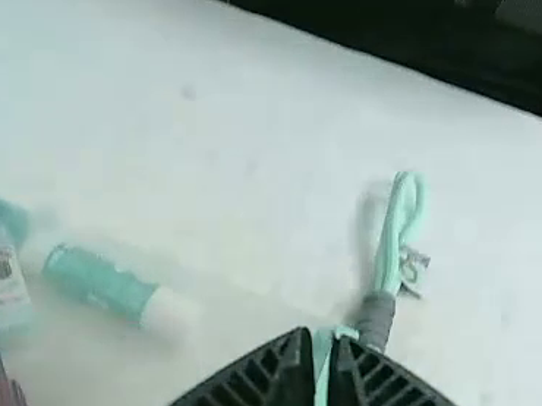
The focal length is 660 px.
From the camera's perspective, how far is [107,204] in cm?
35.1

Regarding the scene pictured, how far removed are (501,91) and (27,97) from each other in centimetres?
44.7

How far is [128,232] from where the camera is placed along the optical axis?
33.9cm

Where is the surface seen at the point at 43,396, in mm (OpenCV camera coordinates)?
(-89, 76, 269)

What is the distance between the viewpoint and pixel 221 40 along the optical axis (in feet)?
1.588

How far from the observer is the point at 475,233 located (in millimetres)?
384

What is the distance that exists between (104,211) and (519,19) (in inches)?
16.52

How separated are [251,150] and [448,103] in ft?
0.553

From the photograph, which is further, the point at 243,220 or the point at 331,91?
the point at 331,91

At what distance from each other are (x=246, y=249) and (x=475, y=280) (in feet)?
0.417

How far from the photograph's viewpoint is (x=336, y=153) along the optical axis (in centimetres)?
41.5

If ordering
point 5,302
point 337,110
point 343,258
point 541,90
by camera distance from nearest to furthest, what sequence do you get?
point 5,302
point 343,258
point 337,110
point 541,90

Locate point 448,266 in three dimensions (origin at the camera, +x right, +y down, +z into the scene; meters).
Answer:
(0.099, 0.035, 0.360)

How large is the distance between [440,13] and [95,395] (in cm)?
47.2

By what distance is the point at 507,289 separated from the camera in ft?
1.159

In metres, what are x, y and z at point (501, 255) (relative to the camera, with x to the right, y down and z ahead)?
(0.135, 0.031, 0.373)

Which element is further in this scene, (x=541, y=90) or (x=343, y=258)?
(x=541, y=90)

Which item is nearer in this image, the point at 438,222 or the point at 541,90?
the point at 438,222

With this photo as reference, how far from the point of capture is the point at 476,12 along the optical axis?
0.590 metres

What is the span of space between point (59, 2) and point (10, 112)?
12.4 centimetres

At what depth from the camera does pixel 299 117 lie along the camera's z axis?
17.15 inches

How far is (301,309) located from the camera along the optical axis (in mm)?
321

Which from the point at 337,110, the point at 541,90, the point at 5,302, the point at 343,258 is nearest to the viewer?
the point at 5,302
